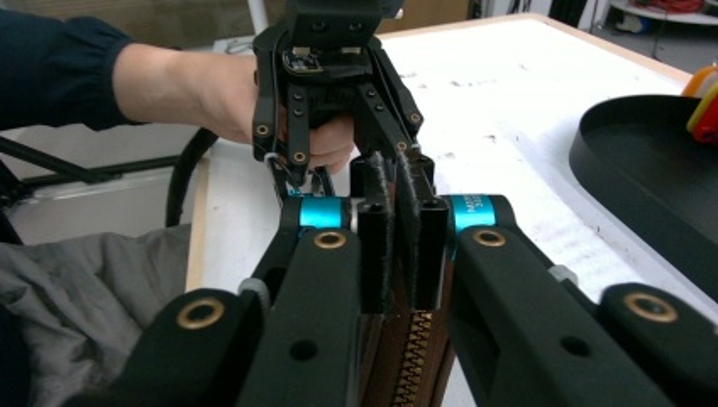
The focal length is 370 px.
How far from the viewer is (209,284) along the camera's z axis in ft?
0.779

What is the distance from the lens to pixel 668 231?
21.9cm

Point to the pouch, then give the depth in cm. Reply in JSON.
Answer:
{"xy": [415, 356], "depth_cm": 10.5}

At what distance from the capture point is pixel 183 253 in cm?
36.2

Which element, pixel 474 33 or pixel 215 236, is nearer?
pixel 215 236

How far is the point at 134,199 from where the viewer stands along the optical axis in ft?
4.478

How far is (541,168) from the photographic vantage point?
0.300 metres

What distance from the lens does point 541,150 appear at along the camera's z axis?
0.320m

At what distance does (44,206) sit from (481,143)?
1653 mm

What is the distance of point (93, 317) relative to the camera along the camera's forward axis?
30.3 cm

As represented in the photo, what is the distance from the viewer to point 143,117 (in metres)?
0.305

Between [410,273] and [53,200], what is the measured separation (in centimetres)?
174.8

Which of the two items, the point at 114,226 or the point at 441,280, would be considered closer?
the point at 441,280

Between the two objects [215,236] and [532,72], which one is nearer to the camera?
[215,236]

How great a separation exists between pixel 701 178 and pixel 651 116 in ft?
0.252

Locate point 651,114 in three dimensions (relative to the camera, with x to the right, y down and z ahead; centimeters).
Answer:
(26.0, -8.0, 32.3)

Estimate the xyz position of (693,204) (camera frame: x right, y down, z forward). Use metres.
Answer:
(0.236, 0.000, 0.257)

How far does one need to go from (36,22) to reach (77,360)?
266mm
